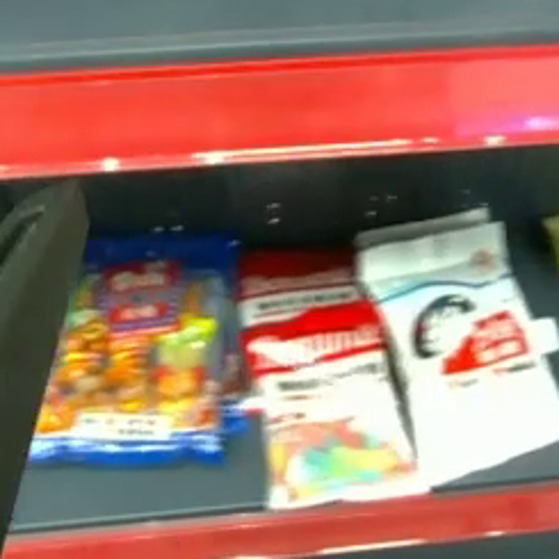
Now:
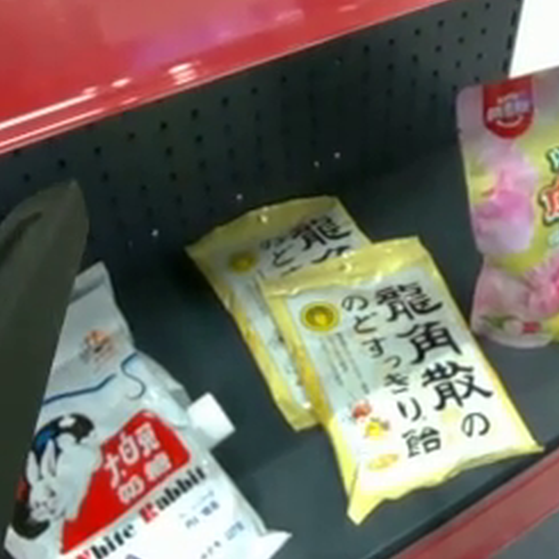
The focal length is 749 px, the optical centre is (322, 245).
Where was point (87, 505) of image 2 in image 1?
[460, 353]
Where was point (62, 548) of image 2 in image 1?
[440, 372]
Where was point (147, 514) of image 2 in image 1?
[497, 373]
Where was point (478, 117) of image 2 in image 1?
out of view
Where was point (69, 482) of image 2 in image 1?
[451, 335]
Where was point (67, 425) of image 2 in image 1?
[456, 301]
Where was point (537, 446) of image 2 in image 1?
out of view
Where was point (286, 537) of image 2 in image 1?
out of view
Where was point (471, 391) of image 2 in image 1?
out of view
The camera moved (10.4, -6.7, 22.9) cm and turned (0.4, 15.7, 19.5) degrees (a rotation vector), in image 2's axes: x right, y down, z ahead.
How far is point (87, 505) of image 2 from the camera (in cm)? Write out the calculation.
Match in image 1: (460, 353)
Lens distortion: small
With the camera's turn undone = (460, 353) rotated by (-0.4, -15.7, -19.5) degrees = (285, 339)
Shift in x = 285 - 87 = 198 px
Pixels from centre = 285 - 322 = -37 px
Depth = (focal length * move right - pixels from centre * move ahead) / shift = (749 * 10.4 - (-37) * 22.9) / 198 = (7789.6 - (-847.3)) / 198 = 8636.9 / 198 = 43.6 cm
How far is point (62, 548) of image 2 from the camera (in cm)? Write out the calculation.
Match in image 1: (440, 372)
Lens distortion: small
With the camera's turn undone = (440, 372) rotated by (-0.4, -15.7, -19.5) degrees = (274, 364)
Shift in x = 274 - 62 = 212 px
Pixels from centre = 274 - 322 = -48 px
Depth = (focal length * move right - pixels from centre * move ahead) / shift = (749 * 10.4 - (-48) * 22.9) / 212 = (7789.6 - (-1099.2)) / 212 = 8888.8 / 212 = 41.9 cm
